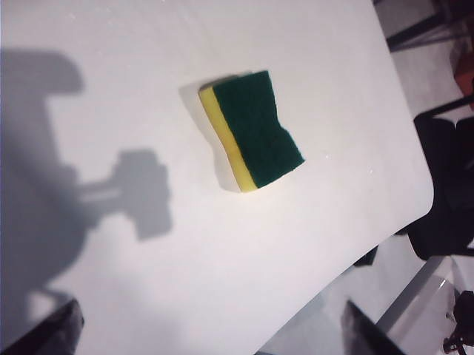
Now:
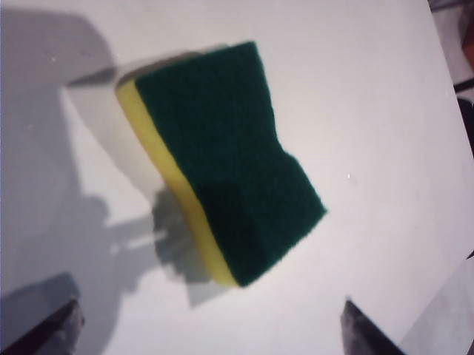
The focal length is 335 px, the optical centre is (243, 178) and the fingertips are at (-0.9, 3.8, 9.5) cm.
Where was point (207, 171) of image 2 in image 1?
[241, 133]
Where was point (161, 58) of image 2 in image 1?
[219, 78]
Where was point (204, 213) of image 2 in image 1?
[239, 151]
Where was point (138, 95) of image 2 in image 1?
[212, 93]
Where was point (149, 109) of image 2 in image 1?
[217, 101]
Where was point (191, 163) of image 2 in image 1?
[235, 126]
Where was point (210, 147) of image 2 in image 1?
[243, 121]
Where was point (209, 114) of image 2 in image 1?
[244, 105]
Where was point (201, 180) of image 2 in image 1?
[239, 136]
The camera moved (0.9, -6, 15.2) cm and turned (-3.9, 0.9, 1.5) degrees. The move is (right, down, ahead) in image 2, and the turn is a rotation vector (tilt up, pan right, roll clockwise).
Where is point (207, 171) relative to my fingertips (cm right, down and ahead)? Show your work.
Match in image 1: (241, 133)
Lens distortion: small
Corrected for the turn = (241, 133) rotated by (3.9, -0.9, -1.5) degrees = (234, 110)
Disparity in y = 110 − 171 = -61 px
Pixels from centre = 110 − 178 = -68 px
Depth = (focal length × move down − pixels from centre × move ahead) / disparity = (335 × (-6) − (-68) × 15.2) / (-61) = (-2010 − (-1033.6)) / (-61) = -976.4 / (-61) = 16.0 cm
Right of the camera = (x − centre x) × depth / focal length = (207 − 243) × 16.0 / 335 = -1.7 cm
Down from the camera = (y − centre y) × depth / focal length = (171 − 178) × 16.0 / 335 = -0.3 cm
Offset = (right, down, depth) − fingertips = (-1.7, -0.3, 16.0) − (-0.9, 3.8, 9.5) = (-0.8, -4.1, 6.5) cm
Between the fingers? no
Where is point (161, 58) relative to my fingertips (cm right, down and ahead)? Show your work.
Match in image 1: (219, 78)
Lens distortion: small
Corrected for the turn = (219, 78) rotated by (3.9, -0.9, -1.5) degrees = (210, 53)
Disparity in x = 210 − 161 = 49 px
Pixels from centre = 210 − 243 = -33 px
Depth = (focal length × move right − pixels from centre × move ahead) / disparity = (335 × 0.9 − (-33) × 15.2) / 49 = (301.5 − (-501.6)) / 49 = 803.1 / 49 = 16.4 cm
Right of the camera = (x − centre x) × depth / focal length = (161 − 243) × 16.4 / 335 = -4.0 cm
Down from the camera = (y − centre y) × depth / focal length = (58 − 178) × 16.4 / 335 = -5.9 cm
Offset = (right, down, depth) − fingertips = (-4.0, -5.9, 16.4) − (-0.9, 3.8, 9.5) = (-3.1, -9.7, 6.9) cm
Between the fingers? no
